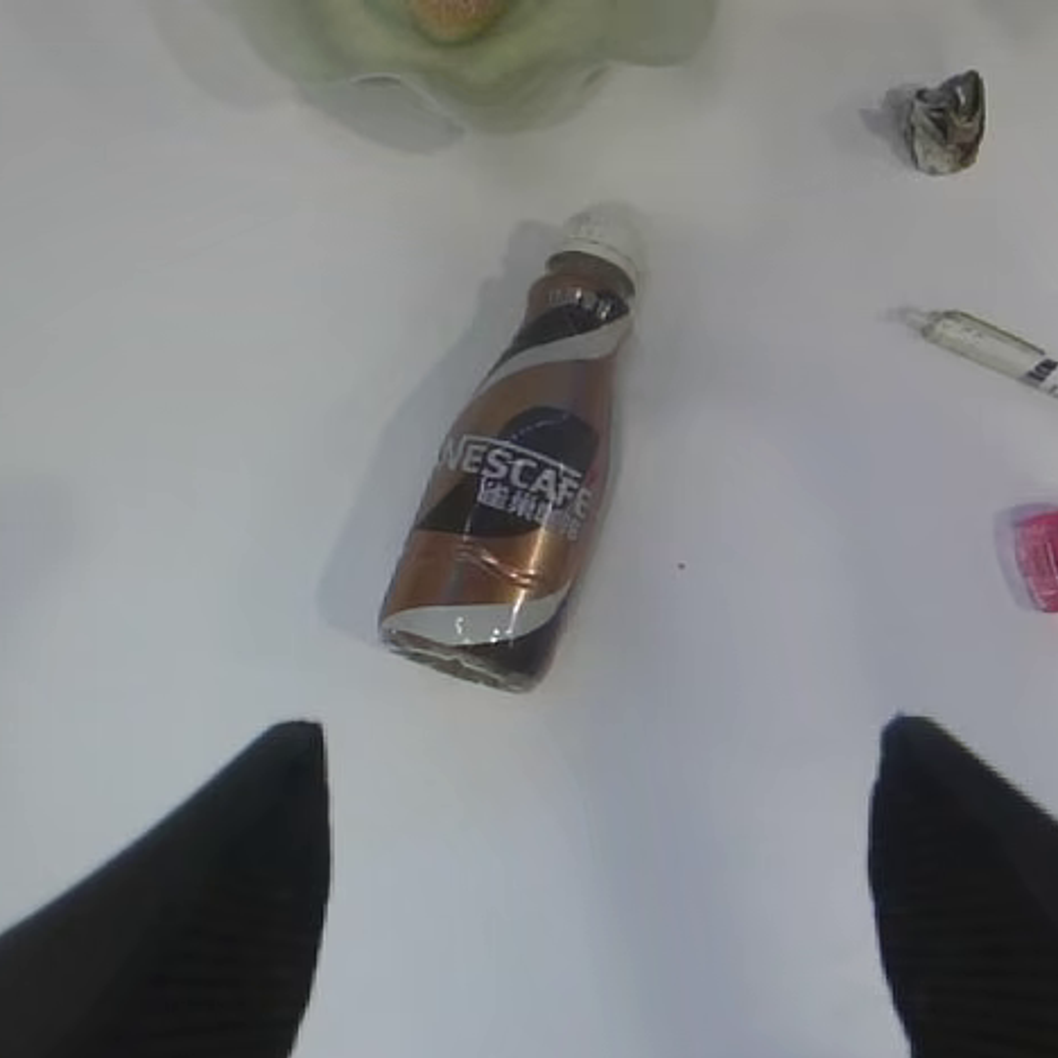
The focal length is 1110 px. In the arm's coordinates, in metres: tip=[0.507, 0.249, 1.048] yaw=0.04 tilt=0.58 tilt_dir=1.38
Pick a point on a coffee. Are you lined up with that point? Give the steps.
Coffee: pixel (516, 500)
Spot straight below the gripper: (474, 743)
Gap right in the image ≈ 0.008 m
Gap up in the image ≈ 0.075 m
Image right, in the arm's axes = (cos(yaw), sin(yaw)) = (cos(0.04), sin(0.04)) = (0.999, 0.040)
Image up, in the arm's axes = (-sin(yaw), cos(yaw)) = (-0.040, 0.999)
Move = gap right × image right + gap up × image up = 0.008 × (0.999, 0.040) + 0.075 × (-0.040, 0.999) = (0.005, 0.075) m
Goal = tip + move = (0.507, 0.249) + (0.005, 0.075) = (0.512, 0.324) m
Distance to move = √(0.005² + 0.075²) = 0.075 m
Lined up (within 0.02 m)? 0.075 ≥ 0.02, so no
